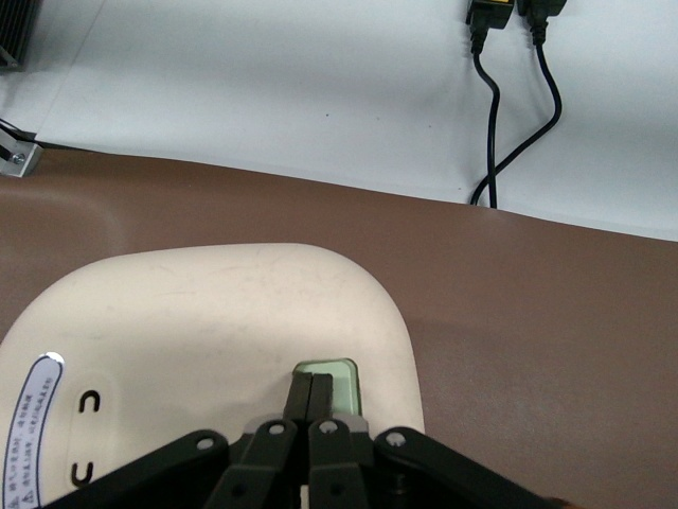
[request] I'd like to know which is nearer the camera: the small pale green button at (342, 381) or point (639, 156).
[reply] small pale green button at (342, 381)
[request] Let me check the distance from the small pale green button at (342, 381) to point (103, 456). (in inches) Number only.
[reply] 3.8
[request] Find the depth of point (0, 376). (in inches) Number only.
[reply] 6.4
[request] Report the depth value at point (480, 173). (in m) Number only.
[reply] 0.400
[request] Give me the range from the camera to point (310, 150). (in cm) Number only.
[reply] 40.8
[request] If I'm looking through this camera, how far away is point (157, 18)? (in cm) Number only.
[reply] 46.1
